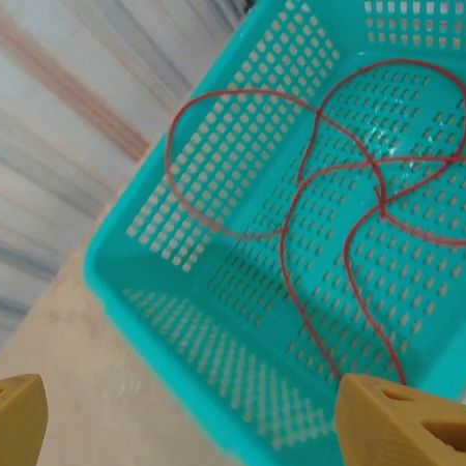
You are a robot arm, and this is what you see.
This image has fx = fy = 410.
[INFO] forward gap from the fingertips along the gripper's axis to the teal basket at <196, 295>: 24.5 cm.
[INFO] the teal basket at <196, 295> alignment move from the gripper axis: Right: 0.4 cm; down: 13.7 cm.
